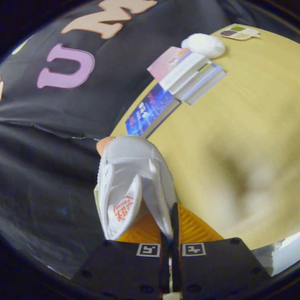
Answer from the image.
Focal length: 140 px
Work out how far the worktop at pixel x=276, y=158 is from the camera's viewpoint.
18.4 cm or so.
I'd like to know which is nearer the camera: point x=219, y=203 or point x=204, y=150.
Looks like point x=219, y=203.
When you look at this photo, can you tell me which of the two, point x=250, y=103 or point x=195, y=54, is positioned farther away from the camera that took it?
Point x=195, y=54, it's more distant.
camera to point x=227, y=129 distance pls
Looks like 28.2 cm.
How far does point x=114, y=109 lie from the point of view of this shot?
79.8 cm from the camera.
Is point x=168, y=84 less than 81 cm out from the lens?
yes
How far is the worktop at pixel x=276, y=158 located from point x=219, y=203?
About 17.1 cm.
